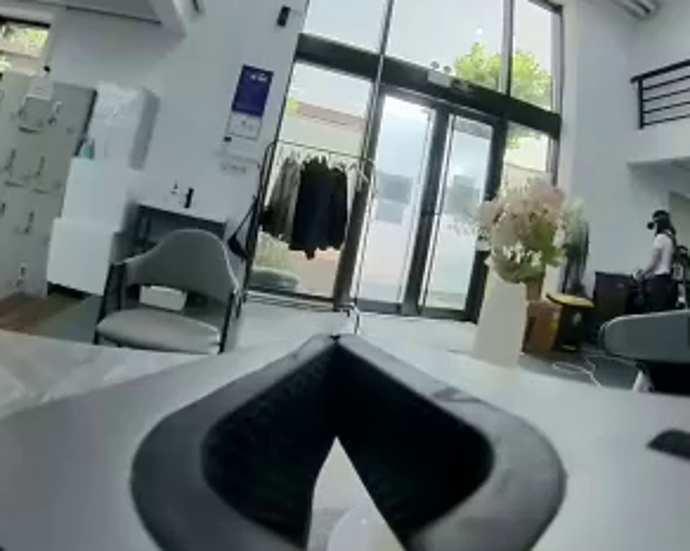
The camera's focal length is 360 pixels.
How far is the spot at (131, 249) from me, looking through this camera? Round it. -> around 2.7 metres
Would the spot at (549, 143) be farther from the viewpoint than the spot at (55, 135)? Answer yes or no. -> yes
Need depth of the spot at (539, 76) from the camera. Round it. -> around 3.9 metres
Estimate how far from the lens the spot at (62, 69) is. Round it. -> around 2.4 metres
I want to know how far the spot at (322, 57) is from the spot at (261, 232). Round it. -> around 1.9 metres
i need the depth for the spot at (261, 232)
Round it. -> around 3.3 metres
Let me know the depth of the spot at (322, 57). Round it. -> around 3.1 metres
